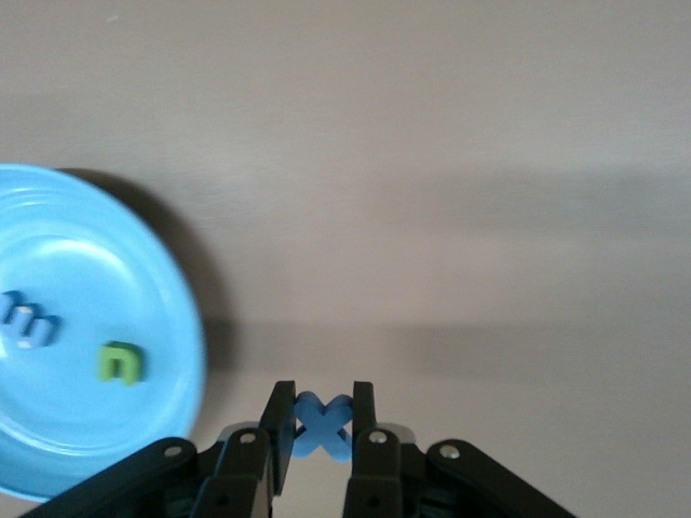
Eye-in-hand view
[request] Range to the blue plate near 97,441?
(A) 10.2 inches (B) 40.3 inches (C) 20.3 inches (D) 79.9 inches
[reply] A
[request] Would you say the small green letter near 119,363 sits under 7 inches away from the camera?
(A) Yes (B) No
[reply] B
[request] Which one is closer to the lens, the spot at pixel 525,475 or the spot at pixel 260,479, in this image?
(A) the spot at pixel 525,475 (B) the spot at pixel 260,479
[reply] B
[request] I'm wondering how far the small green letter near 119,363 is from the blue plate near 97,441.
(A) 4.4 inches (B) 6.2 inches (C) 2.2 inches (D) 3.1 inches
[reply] C
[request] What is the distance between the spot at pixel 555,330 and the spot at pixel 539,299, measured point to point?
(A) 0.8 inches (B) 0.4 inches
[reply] A
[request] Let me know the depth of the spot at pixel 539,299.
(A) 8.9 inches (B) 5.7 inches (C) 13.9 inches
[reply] A
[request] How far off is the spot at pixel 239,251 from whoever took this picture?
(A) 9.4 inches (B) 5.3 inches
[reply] A
